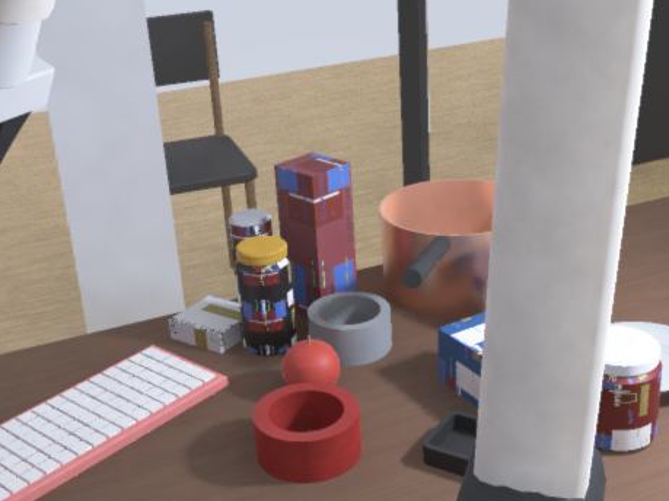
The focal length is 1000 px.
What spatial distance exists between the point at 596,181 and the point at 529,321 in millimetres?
97

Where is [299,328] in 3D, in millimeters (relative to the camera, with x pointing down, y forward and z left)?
(98, 1253, 44)

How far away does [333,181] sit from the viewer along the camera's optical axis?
1.199m

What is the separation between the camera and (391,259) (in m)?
1.274

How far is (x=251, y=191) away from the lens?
285.5cm

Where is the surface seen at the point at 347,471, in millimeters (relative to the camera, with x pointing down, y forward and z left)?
(215, 977, -13)

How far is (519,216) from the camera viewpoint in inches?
23.22

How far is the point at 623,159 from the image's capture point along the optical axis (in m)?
0.575

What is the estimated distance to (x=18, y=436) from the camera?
3.400 feet

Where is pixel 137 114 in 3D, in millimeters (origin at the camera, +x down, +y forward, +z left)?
(-330, 2419, 476)

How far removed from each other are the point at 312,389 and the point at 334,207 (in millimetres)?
269

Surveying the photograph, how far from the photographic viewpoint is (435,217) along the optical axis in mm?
1399

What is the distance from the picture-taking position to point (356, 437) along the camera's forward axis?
38.54 inches

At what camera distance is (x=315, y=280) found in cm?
123.3
